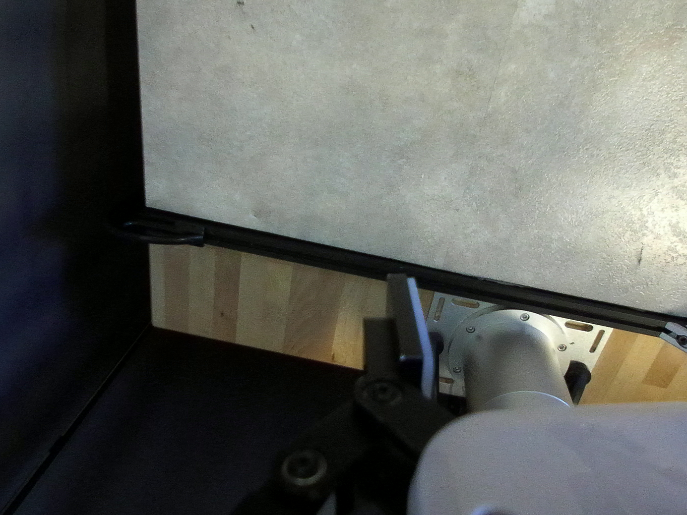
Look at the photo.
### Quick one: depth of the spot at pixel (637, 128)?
roughly 43.4 centimetres

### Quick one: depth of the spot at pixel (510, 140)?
roughly 45.2 centimetres

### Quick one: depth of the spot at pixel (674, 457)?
roughly 7.1 centimetres

